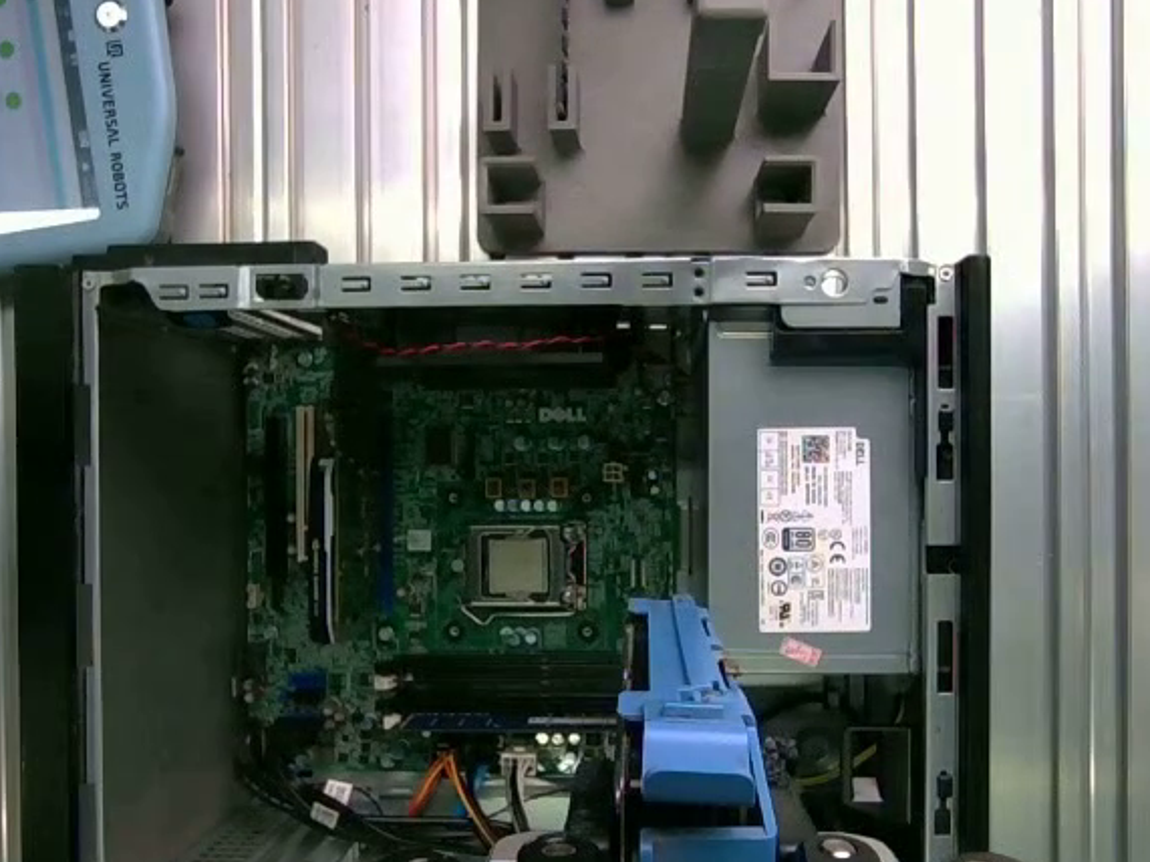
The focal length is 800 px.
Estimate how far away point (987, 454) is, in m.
0.286
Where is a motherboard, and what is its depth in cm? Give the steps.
Location: (444, 522)
Opposite edges: (249, 556), (678, 559)
Span in pixels = sqrt((678 - 249)^2 + (559 - 556)^2) = 429 px
True span: about 24.3 cm
Distance = focal length * true span / span in pixels = 800 * 24.3 / 429 = 45.3 cm
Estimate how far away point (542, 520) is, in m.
0.445
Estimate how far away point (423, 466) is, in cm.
44.7
